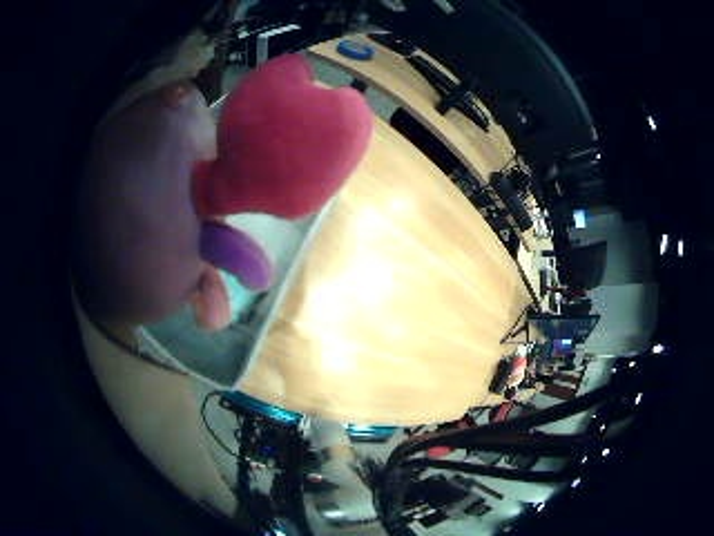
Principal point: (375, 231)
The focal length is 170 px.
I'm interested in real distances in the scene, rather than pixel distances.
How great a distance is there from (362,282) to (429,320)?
0.708 feet

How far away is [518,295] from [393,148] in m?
0.980

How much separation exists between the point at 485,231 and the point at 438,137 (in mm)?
365

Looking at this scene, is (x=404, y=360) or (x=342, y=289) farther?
(x=404, y=360)

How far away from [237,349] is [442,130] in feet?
2.283

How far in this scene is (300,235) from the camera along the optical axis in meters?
0.250

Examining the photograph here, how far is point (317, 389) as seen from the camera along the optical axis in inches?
11.06

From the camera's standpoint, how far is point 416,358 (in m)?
0.379

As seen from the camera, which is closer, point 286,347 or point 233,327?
point 233,327

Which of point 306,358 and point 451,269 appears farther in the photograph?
point 451,269

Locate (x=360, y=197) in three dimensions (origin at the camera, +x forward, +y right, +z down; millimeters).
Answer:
(362, -25, -106)

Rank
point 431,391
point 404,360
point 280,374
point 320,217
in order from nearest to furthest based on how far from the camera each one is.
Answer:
1. point 320,217
2. point 280,374
3. point 404,360
4. point 431,391

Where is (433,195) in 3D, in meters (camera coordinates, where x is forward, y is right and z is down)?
(0.450, 0.178, -0.143)

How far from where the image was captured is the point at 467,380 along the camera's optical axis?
456 millimetres

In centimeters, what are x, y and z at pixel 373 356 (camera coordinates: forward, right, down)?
(33.8, 0.5, 25.1)

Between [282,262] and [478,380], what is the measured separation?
0.826m

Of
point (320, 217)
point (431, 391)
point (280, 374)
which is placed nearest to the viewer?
point (320, 217)

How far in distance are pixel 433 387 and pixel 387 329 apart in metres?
0.295

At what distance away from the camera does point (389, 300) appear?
0.365 meters

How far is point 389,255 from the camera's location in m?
0.375

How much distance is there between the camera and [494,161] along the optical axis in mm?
533

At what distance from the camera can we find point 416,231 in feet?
1.348

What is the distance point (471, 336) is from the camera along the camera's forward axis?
18.50 inches
